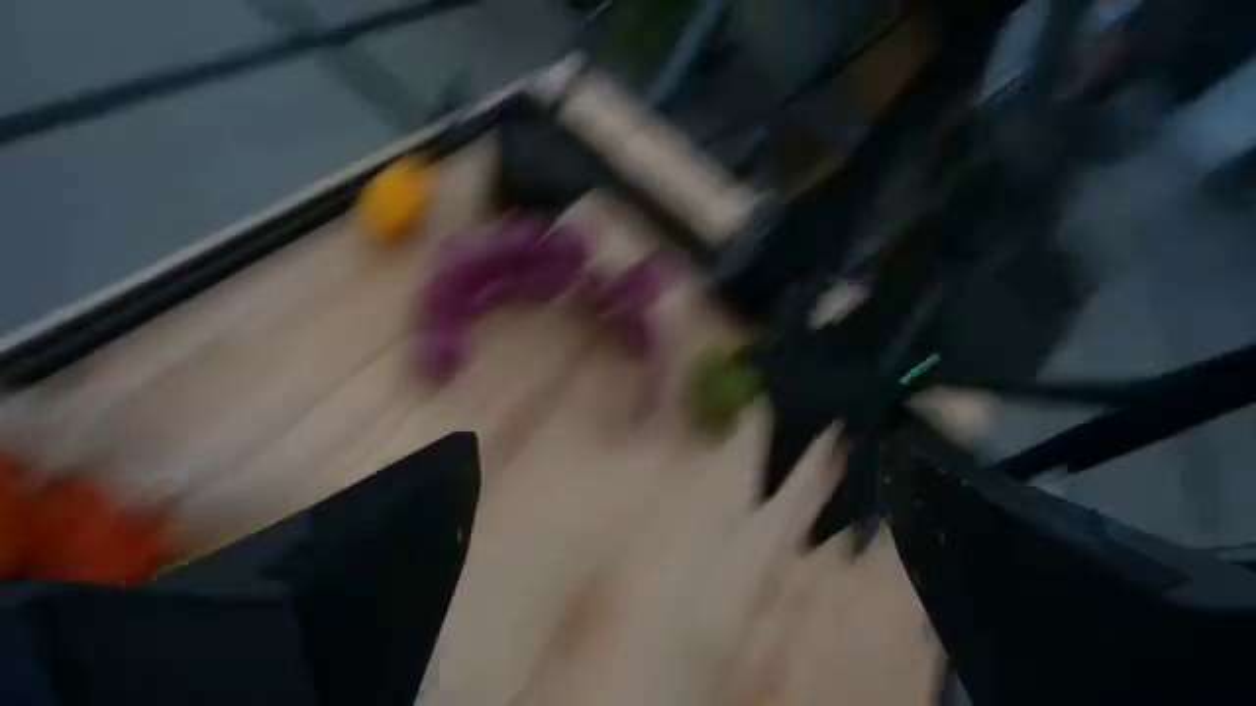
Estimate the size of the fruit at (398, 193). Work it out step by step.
Real size ~ 8.8 cm
Edge pixels: (367, 237), (421, 162)
Apparent size = sqrt((421 - 367)**2 + (237 - 162)**2) = 92 px
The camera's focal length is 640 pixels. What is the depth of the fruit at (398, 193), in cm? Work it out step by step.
Distance from the camera = focal length * real size / apparent size = 640 * 8.8 / 92 = 61.2 cm
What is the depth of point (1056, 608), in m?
0.070
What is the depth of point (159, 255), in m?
1.346
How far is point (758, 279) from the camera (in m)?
0.747
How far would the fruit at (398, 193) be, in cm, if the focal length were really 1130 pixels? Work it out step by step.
Distance from the camera = focal length * real size / apparent size = 1130 * 8.8 / 92 = 108.1 cm
